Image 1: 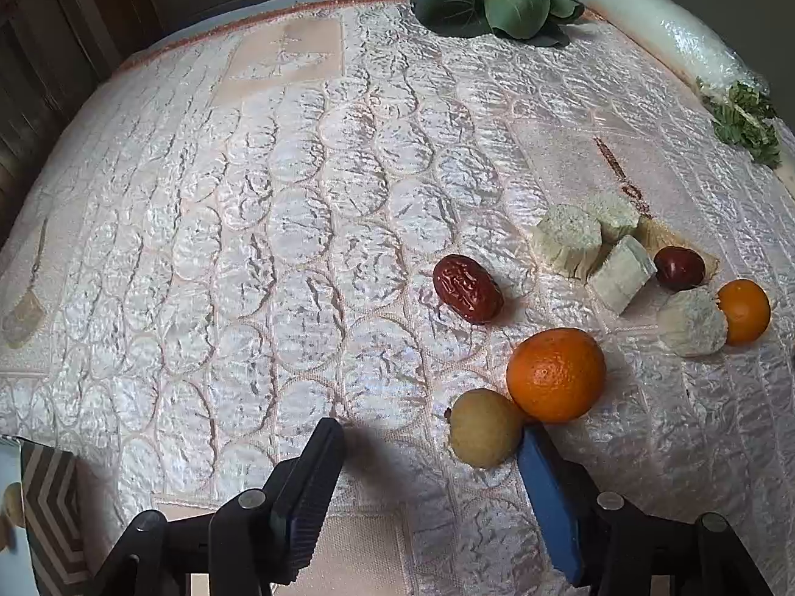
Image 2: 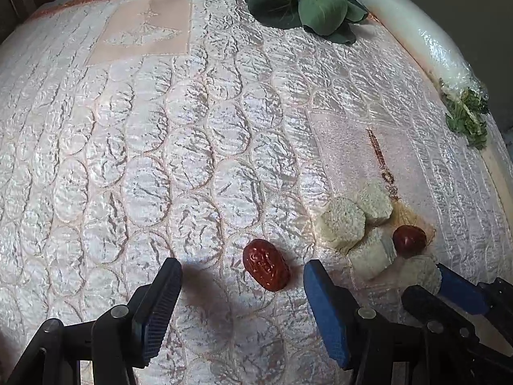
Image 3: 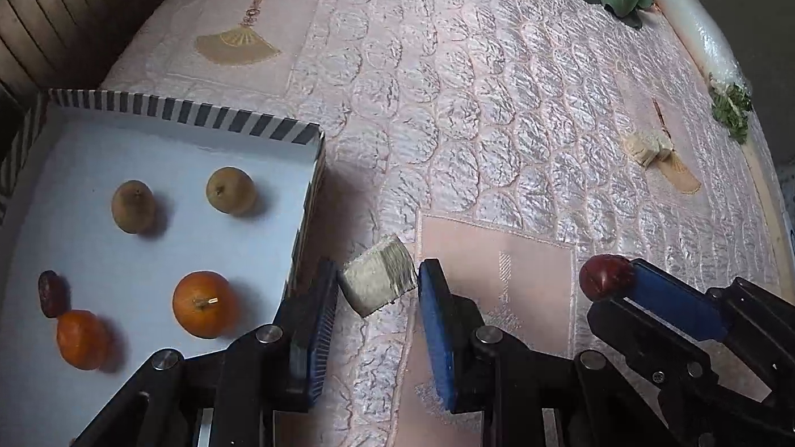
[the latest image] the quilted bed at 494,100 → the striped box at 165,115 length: 20.9 cm.
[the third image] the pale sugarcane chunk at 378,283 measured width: 2.6 cm.
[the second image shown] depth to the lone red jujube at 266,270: 11.8 cm.
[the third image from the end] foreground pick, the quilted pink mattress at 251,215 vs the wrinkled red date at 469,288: The wrinkled red date.
